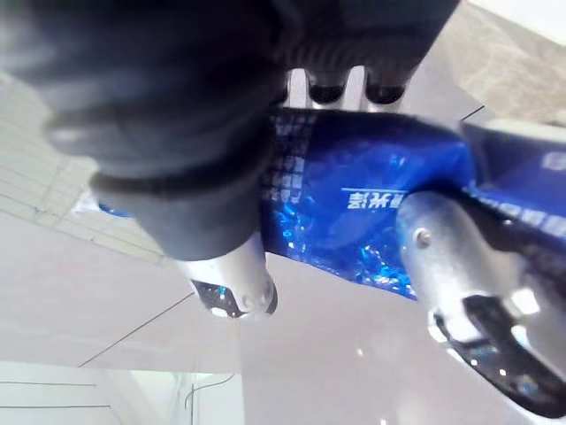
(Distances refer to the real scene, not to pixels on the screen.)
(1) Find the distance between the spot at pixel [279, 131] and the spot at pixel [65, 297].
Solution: 98.3 cm
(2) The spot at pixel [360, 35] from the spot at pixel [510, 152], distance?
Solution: 5.2 cm
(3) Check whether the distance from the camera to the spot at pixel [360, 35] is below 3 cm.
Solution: no
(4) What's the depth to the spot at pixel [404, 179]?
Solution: 8.1 cm
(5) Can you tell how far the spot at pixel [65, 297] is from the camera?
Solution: 80.3 cm
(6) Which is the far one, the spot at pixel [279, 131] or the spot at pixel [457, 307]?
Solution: the spot at pixel [279, 131]
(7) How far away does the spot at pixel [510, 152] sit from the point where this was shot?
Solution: 7.0 cm
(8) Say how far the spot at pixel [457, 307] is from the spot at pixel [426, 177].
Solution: 3.6 cm
